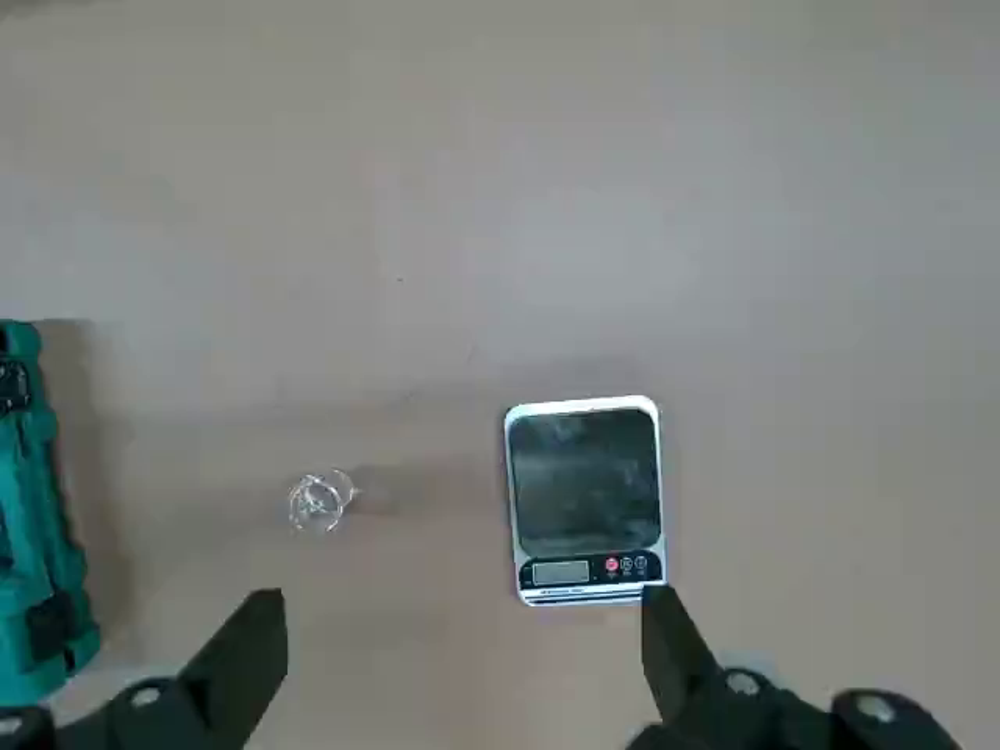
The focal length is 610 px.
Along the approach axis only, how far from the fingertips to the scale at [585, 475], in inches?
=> 16.4
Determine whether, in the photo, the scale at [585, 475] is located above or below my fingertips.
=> above
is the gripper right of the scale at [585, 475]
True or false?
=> false
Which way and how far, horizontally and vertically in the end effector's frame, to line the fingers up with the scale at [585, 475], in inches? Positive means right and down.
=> [3.4, 3.5]
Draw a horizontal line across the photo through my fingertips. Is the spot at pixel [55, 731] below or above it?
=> below
